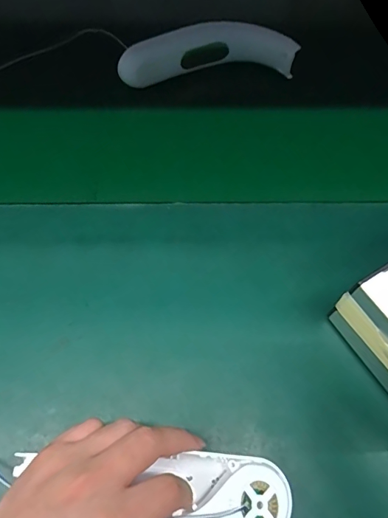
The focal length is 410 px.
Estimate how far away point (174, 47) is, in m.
0.44
